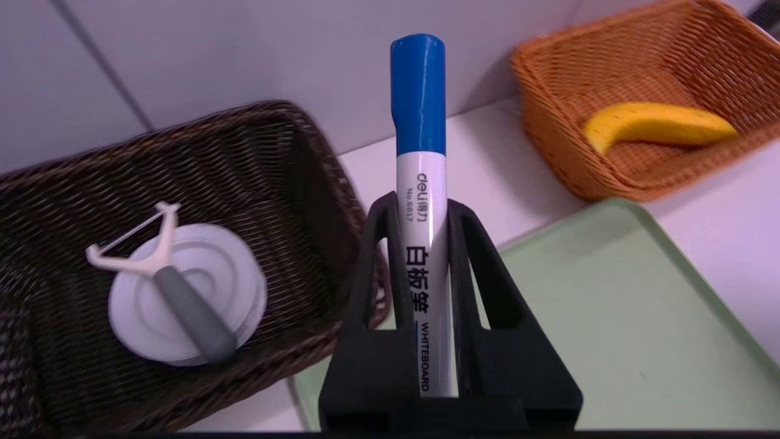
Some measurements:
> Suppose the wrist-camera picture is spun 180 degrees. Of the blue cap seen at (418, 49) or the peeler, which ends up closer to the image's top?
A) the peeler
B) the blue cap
A) the peeler
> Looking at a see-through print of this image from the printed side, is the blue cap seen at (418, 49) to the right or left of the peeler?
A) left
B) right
B) right
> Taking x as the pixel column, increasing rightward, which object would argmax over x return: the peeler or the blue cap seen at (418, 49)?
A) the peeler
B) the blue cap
B) the blue cap
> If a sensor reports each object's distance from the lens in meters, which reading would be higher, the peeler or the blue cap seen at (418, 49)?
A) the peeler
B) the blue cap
A) the peeler
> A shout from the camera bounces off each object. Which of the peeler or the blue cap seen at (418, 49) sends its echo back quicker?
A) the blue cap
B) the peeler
A) the blue cap
